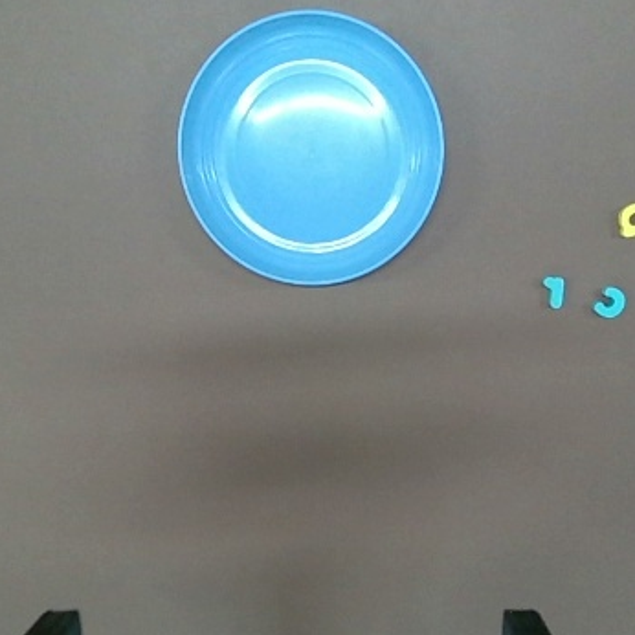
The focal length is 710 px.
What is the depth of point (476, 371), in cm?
59.6
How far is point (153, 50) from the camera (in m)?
0.532
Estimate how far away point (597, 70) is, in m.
0.537
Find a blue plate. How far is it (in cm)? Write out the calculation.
Position in the image: (311, 133)
Opposite edges: (311, 11), (311, 283)
Span in the image = 283 − 11 = 272 px
Physical span ≈ 19.7 cm
Distance from the camera = focal length × physical span / span in the image = 710 × 19.7 / 272 = 51.4 cm
